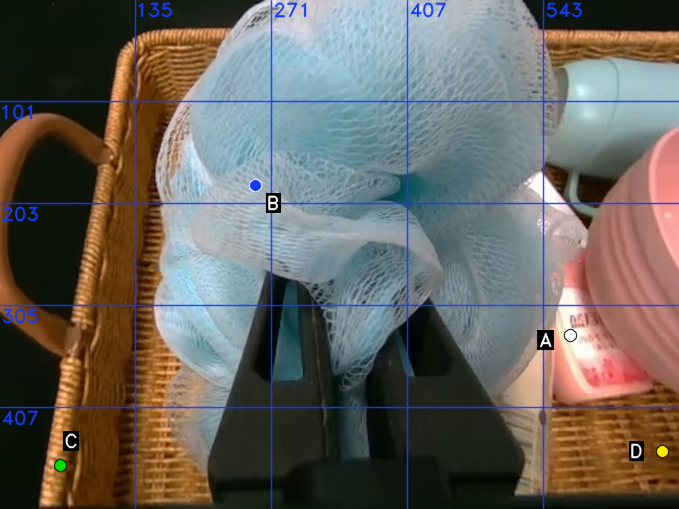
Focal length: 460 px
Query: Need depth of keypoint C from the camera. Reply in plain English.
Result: That's 18.5 centimetres.
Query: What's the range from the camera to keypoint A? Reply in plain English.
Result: It's 26.1 centimetres away.
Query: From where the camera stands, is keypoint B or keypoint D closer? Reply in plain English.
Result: Keypoint B, I think.
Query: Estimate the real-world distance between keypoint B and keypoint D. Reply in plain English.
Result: 29.9 centimetres or so.
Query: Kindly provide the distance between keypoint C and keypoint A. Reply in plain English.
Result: Straight line: 26.1 centimetres.
